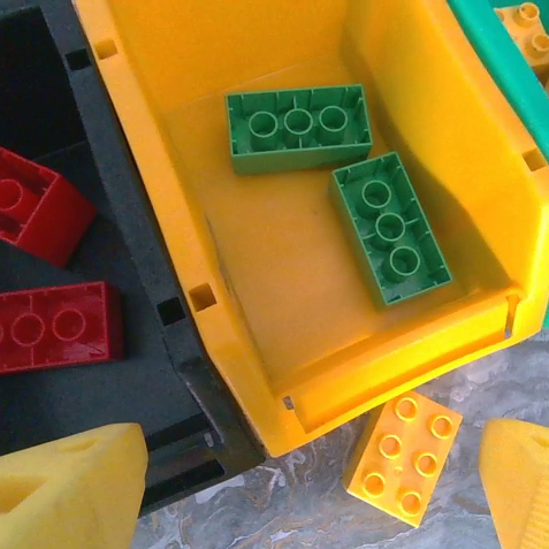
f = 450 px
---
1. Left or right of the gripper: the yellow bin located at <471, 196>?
Right.
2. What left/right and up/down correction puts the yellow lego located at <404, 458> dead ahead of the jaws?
Right: 1.5 inches / down: 2.9 inches.
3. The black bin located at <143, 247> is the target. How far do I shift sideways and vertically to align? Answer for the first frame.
Left: 1.9 inches / up: 0.9 inches.
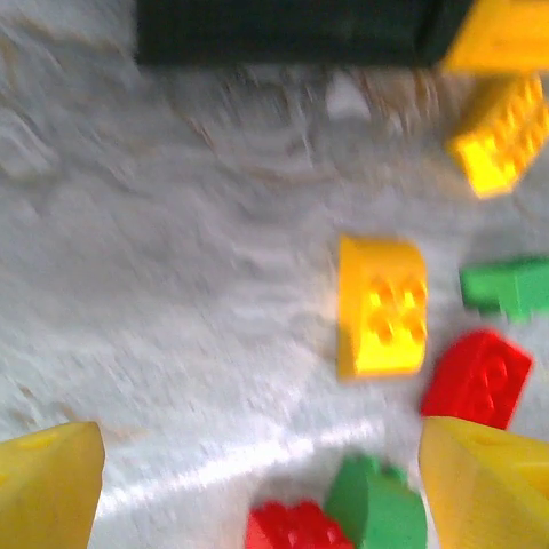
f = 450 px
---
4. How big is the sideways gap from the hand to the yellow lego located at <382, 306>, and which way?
Right: 2.0 inches.
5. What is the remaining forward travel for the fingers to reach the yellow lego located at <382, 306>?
3.5 inches.
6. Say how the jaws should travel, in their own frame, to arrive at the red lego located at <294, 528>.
Right: 0.5 inches / down: 3.4 inches / forward: 1.6 inches.
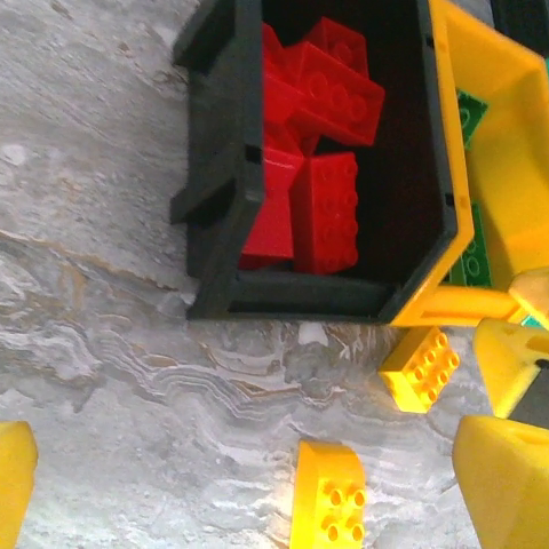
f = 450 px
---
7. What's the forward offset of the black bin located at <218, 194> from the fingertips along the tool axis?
4.3 inches.
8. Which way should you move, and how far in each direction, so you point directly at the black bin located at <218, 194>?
Left: 0.4 inches / up: 0.9 inches.
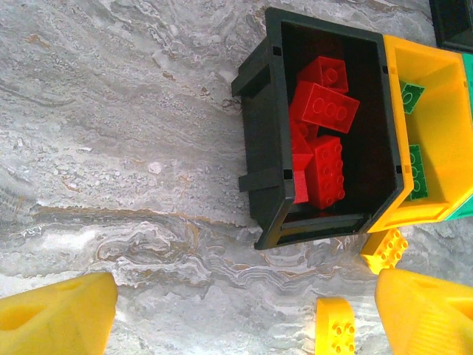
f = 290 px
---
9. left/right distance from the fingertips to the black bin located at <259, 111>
Right: 0.5 inches.
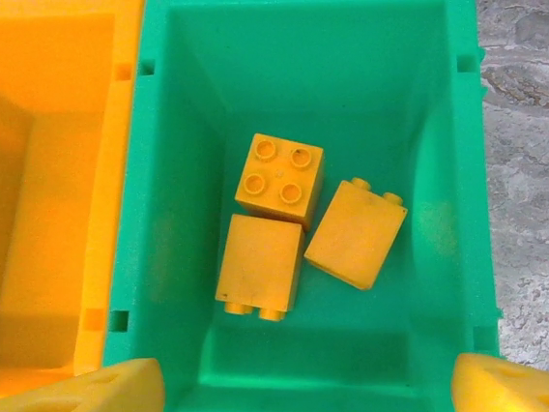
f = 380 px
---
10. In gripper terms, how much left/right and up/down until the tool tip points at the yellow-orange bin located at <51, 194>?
Left: 5.7 inches / up: 0.0 inches.
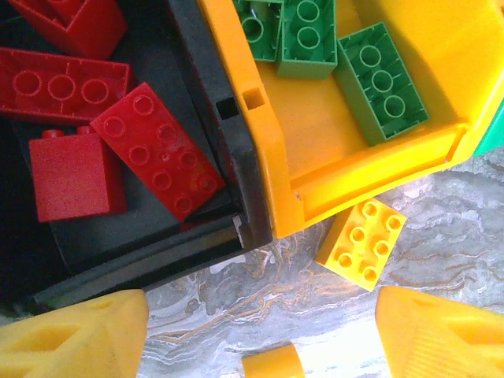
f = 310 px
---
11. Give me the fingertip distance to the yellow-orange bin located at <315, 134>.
4.9 inches.
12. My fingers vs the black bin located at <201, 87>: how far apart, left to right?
Left: 0.9 inches.
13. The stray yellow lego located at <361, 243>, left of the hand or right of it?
Right.
